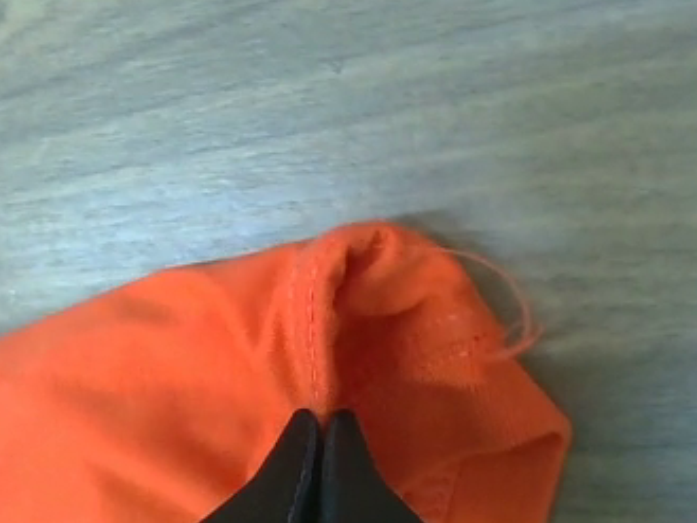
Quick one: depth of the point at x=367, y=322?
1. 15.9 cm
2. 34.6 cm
1
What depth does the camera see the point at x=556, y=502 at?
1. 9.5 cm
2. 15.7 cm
2
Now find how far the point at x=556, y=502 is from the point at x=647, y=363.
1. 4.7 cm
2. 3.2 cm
2
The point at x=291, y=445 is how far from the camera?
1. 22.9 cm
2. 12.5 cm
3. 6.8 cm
2
